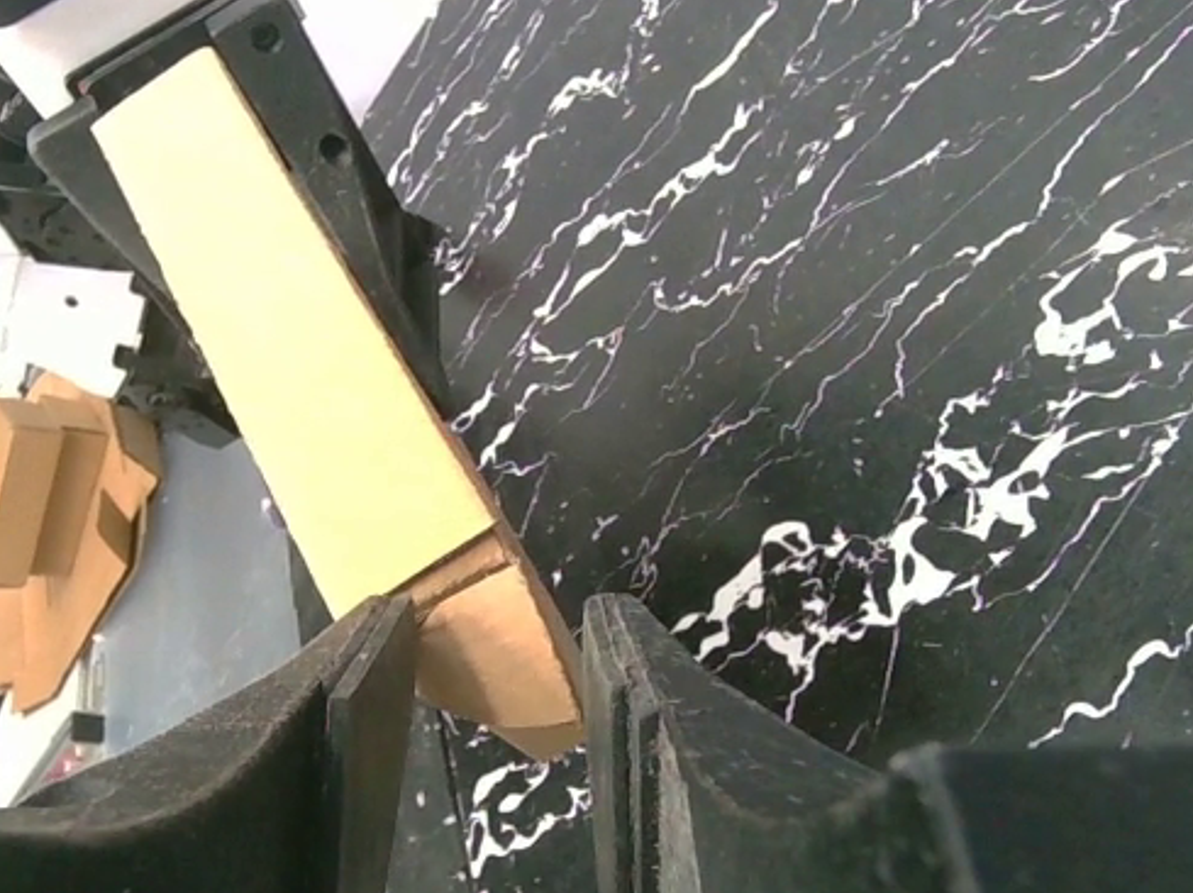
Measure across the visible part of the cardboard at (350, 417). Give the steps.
Physical span ≈ 3.1 cm
Edge pixels: (261, 469), (416, 380)
Span in pixels = √((416 - 261)² + (469 - 380)²) = 179 px
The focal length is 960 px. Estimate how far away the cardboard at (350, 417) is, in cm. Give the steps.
Distance = focal length · physical span / span in pixels = 960 · 3.1 / 179 = 16.6 cm
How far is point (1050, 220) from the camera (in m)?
0.293
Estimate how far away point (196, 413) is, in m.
0.563
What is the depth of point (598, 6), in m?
0.536
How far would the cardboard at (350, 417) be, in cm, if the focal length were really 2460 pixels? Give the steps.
Distance = focal length · physical span / span in pixels = 2460 · 3.1 / 179 = 42.6 cm
